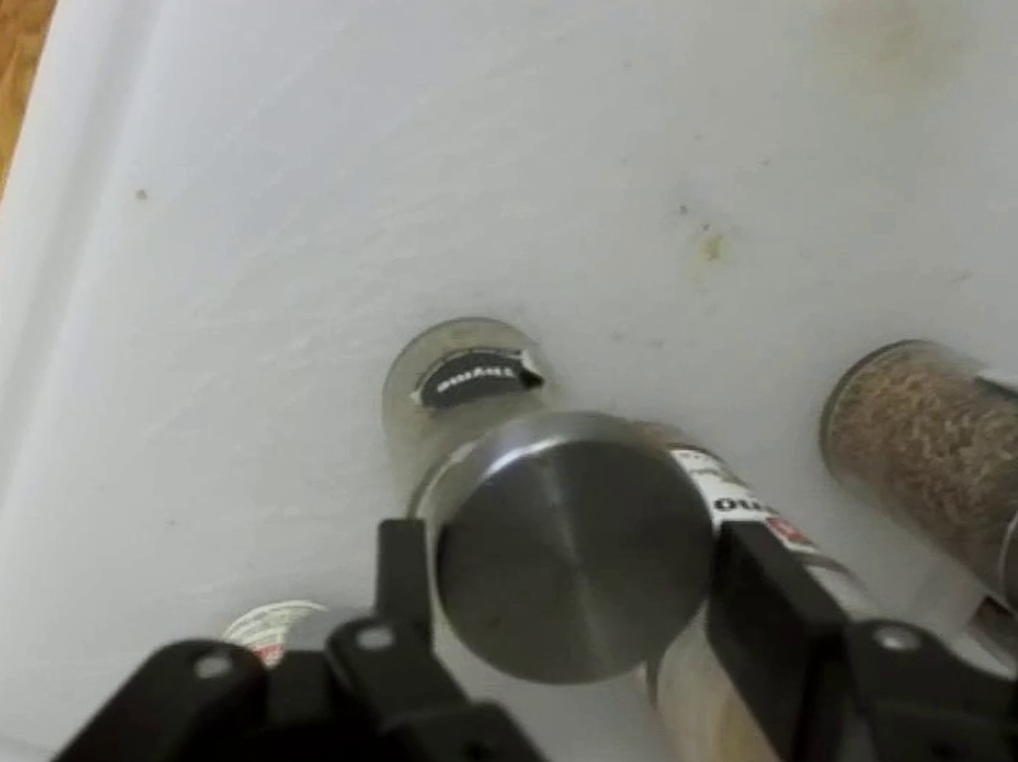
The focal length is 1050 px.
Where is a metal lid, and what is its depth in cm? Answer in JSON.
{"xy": [562, 507], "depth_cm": 16.8}
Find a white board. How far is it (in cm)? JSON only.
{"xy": [740, 170], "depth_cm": 24.7}
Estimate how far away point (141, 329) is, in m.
0.249
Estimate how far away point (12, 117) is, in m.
1.114
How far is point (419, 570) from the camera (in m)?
0.143
